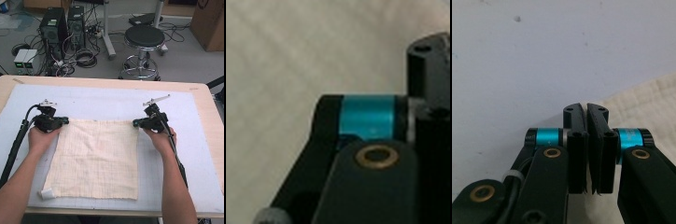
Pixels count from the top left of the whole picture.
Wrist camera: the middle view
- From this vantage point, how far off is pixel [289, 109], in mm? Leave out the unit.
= 147
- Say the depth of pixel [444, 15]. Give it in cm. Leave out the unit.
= 13.6
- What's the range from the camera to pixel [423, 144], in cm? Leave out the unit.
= 7.7
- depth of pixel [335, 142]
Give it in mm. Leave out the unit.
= 85
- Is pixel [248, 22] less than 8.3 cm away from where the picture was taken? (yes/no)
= No.
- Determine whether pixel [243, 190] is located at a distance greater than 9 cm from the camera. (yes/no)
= Yes.
